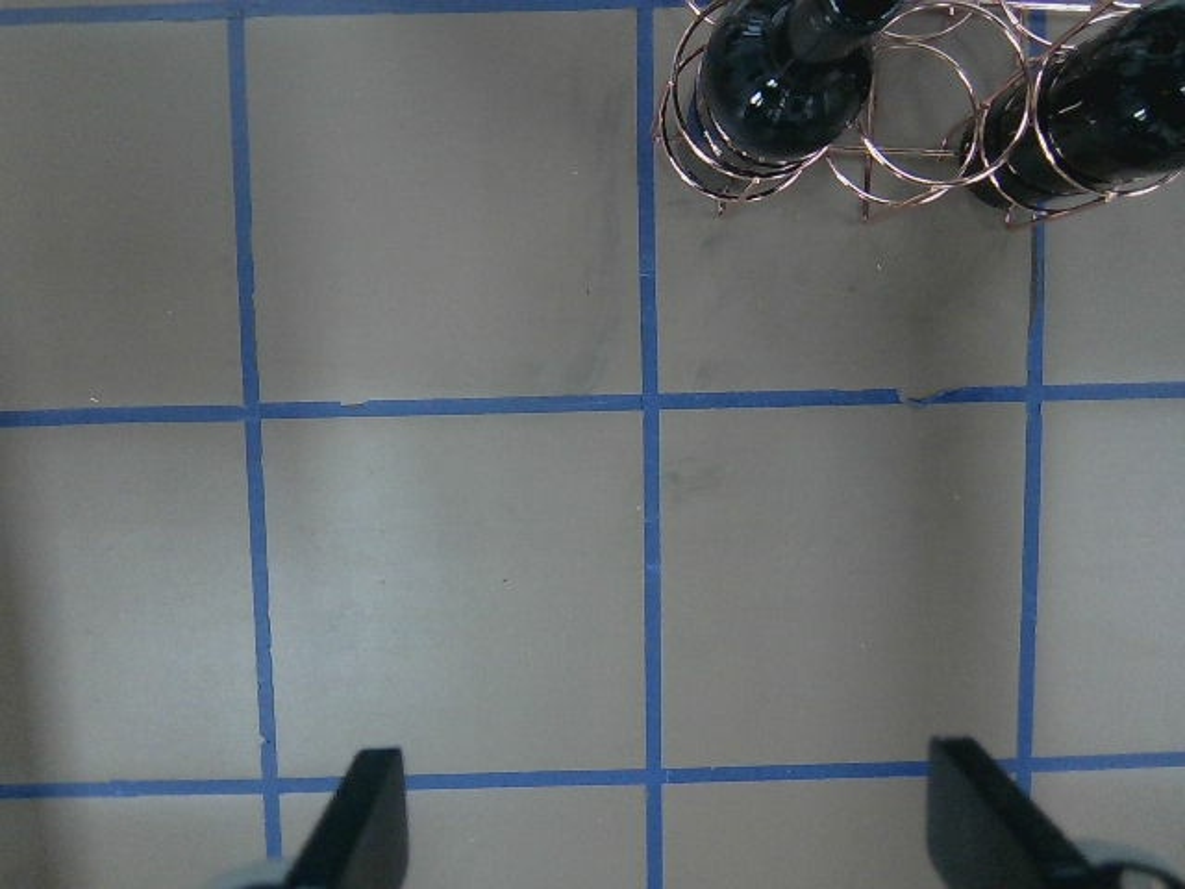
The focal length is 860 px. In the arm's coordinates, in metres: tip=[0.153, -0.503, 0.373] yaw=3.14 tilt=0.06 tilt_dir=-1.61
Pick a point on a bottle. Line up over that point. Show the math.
Bottle: at (784, 82)
Going straight down, the gripper lands at: (617, 520)
Gap right in the image ≈ 0.065 m
Gap up in the image ≈ 0.194 m
Image right, in the arm's axes = (cos(yaw), sin(yaw)) = (cos(3.14), sin(3.14)) = (-1.000, 0.002)
Image up, in the arm's axes = (-sin(yaw), cos(yaw)) = (-0.002, -1.000)
Move = gap right × image right + gap up × image up = 0.065 × (-1.000, 0.002) + 0.194 × (-0.002, -1.000) = (-0.065, -0.194) m
Target = tip + move = (0.153, -0.503) + (-0.065, -0.194) = (0.088, -0.697) m
Distance to move = √((-0.065)² + (-0.194)²) = 0.205 m
Lined up before moving (within 0.02 m)? 0.205 ≥ 0.02, so no
